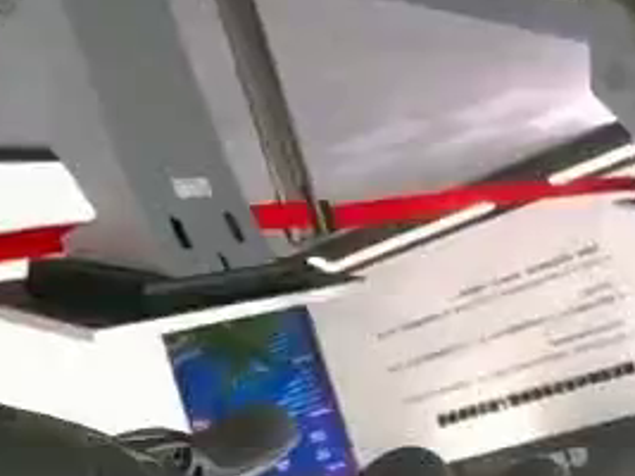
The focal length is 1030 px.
Q1. between the spot at x=120, y=234 and the spot at x=481, y=362 which is further from camera
A1. My answer is the spot at x=481, y=362.

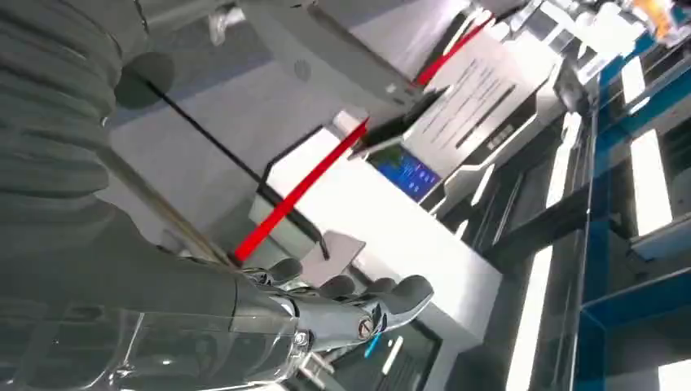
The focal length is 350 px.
Q2. between the spot at x=379, y=257 and the spot at x=162, y=162 which is further from camera
A2. My answer is the spot at x=379, y=257.

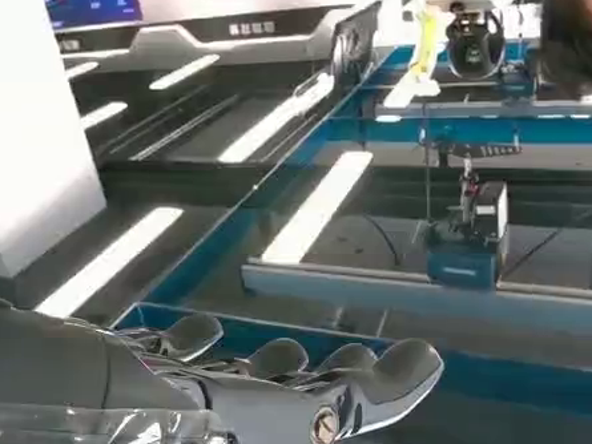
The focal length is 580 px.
Q3. between the spot at x=438, y=291 and the spot at x=230, y=181 which is further from camera
A3. My answer is the spot at x=230, y=181.

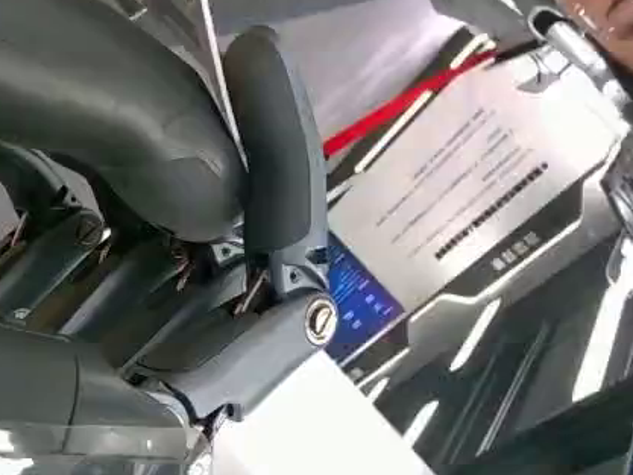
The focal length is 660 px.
Q4. between the spot at x=248, y=443 and the spot at x=518, y=195 which is further from camera
A4. My answer is the spot at x=518, y=195.

